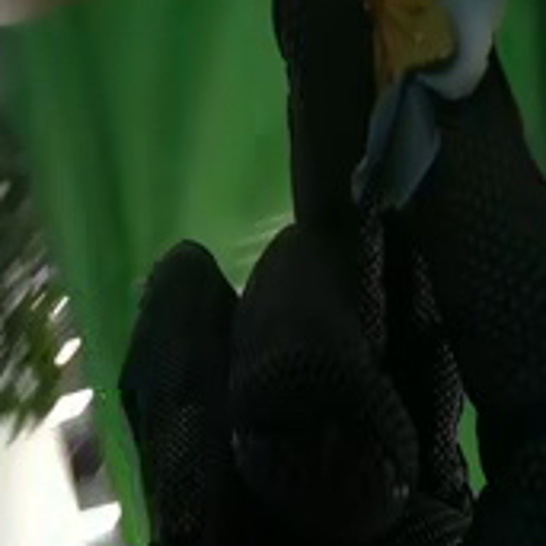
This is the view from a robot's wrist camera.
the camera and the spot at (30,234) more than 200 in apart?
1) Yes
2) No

2

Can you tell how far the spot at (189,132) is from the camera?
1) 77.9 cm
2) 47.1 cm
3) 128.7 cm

3

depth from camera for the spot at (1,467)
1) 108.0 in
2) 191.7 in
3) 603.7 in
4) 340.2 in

1

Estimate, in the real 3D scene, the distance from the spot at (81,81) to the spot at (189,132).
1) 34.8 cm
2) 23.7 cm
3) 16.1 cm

1

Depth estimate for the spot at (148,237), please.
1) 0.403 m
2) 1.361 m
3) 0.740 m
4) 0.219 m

2

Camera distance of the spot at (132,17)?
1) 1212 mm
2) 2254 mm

1

